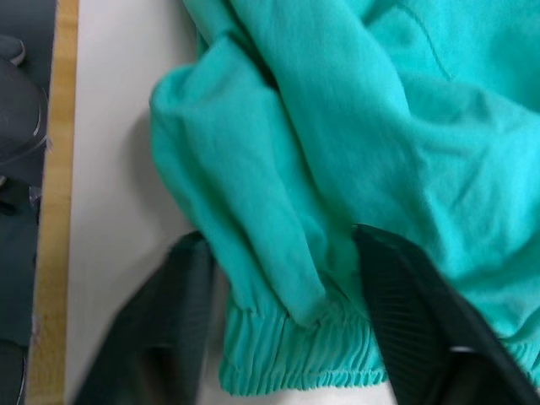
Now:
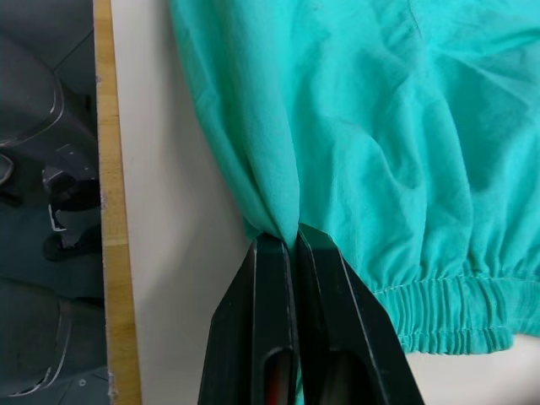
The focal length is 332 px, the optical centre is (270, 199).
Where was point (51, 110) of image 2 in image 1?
[35, 131]
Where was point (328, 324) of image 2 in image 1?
on the gripper
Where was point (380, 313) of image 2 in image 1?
on the gripper
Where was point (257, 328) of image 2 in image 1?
on the gripper
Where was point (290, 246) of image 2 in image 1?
on the gripper
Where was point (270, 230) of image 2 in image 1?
on the gripper
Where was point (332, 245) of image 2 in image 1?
on the gripper
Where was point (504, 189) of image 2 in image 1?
out of view
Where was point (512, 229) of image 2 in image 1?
out of view
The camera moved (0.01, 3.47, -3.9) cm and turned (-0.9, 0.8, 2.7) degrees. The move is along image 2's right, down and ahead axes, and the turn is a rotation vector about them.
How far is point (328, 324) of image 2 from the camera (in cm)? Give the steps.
Match in image 1: it moves with the camera, so can't triangulate
Estimated depth ≈ 6.0 cm
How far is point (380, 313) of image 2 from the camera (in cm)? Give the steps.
Match in image 1: it moves with the camera, so can't triangulate
Estimated depth ≈ 6.4 cm
